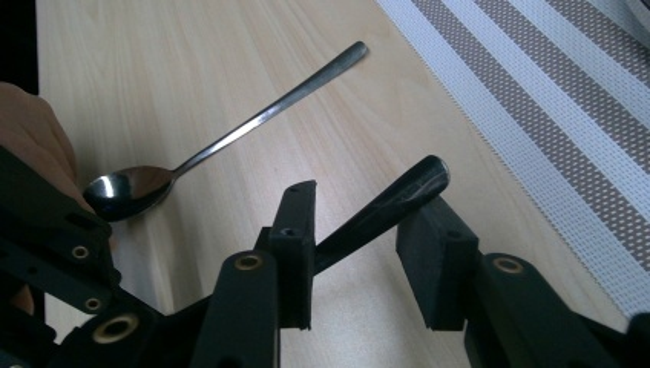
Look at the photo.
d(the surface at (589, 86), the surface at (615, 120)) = 0.7 in
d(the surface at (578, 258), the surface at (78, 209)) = 7.3 in
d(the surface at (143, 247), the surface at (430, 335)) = 6.4 in
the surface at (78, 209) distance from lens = 4.9 in
